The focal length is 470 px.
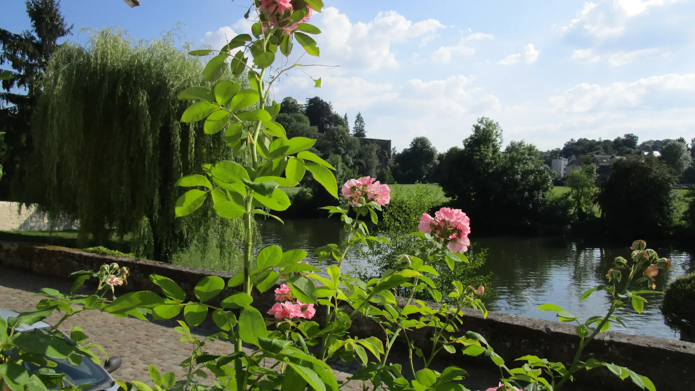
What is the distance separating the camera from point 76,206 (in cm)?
1112

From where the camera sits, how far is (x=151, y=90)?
34.6ft

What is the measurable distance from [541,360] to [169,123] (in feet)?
34.0

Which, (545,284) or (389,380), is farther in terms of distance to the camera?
(545,284)

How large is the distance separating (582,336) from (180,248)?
449 inches

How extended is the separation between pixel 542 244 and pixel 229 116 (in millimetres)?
31156

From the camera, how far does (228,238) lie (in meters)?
11.5

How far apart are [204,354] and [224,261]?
11.2 metres

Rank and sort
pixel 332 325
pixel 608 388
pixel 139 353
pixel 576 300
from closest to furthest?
pixel 332 325 → pixel 608 388 → pixel 139 353 → pixel 576 300

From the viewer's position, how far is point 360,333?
5.66 m

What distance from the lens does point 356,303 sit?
1310 millimetres

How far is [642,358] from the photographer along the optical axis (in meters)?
4.26

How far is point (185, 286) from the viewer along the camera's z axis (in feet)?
23.4

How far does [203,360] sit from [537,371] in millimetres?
905

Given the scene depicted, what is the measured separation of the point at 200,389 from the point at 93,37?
12009 millimetres

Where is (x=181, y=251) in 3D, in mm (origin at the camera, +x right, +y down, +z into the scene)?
(-4197, 1420, 11773)

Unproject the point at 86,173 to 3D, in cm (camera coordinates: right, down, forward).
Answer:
(-594, -50, 1062)

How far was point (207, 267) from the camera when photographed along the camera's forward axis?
12.1 meters

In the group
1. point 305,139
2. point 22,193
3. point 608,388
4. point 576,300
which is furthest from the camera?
point 576,300

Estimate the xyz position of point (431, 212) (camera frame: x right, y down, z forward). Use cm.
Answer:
(323, 65, 1797)

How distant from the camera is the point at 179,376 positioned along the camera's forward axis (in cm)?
480

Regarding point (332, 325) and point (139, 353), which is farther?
point (139, 353)

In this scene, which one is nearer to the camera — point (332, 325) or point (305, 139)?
point (305, 139)
